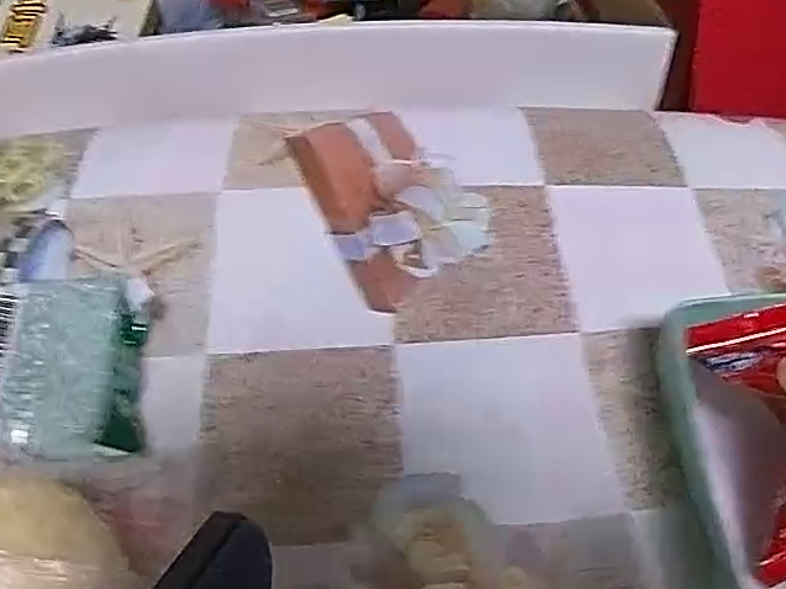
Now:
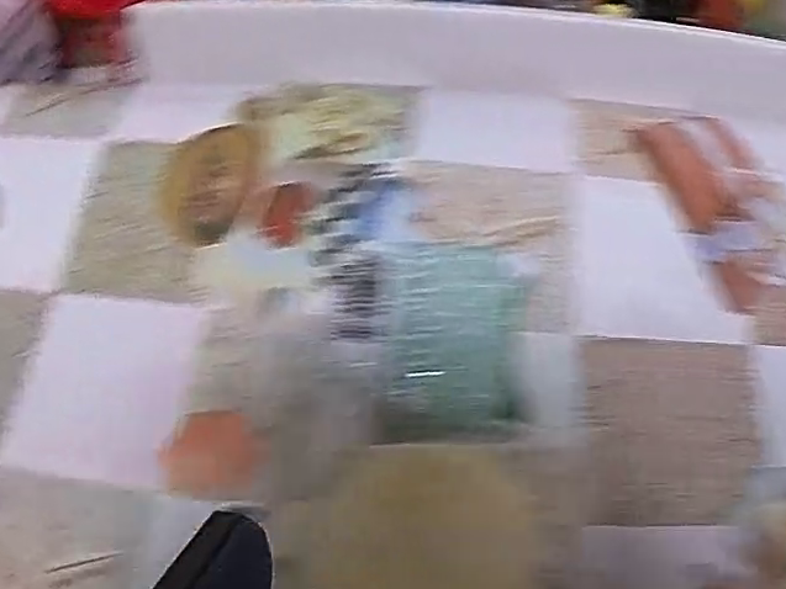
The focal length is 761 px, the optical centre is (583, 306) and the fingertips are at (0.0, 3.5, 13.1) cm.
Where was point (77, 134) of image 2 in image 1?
out of view
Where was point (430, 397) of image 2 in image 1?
[29, 430]
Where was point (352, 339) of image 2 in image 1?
out of view
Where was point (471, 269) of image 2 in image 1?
[94, 299]
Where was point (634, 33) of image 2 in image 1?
[305, 38]
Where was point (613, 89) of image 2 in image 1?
[294, 98]
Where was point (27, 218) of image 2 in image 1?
out of view
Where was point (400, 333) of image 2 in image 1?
[13, 370]
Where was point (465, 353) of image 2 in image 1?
[66, 383]
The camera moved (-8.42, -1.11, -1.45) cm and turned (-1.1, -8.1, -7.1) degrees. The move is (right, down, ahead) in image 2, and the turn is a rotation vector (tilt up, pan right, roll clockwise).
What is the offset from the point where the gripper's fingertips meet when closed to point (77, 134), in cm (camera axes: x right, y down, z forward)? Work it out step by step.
Match in image 1: out of view, so can't triangulate
Depth ≈ 24.5 cm
Right of the camera ≈ -19.9 cm
Down from the camera ≈ -6.8 cm
From the fingertips = (right, down, depth) - fingertips = (-19.9, -6.8, 24.5) - (0.0, 3.5, 13.1) = (-19.9, -10.3, 11.4) cm
Between the fingers? no
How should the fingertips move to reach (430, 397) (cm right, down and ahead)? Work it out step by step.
Match in image 1: (29, 430)
Lens distortion: too large to triangulate
Depth ≈ 19.3 cm
Right of the camera ≈ -4.0 cm
Down from the camera ≈ 2.4 cm
From the fingertips = (right, down, depth) - fingertips = (-4.0, 2.4, 19.3) - (0.0, 3.5, 13.1) = (-4.0, -1.1, 6.2) cm
Between the fingers? no
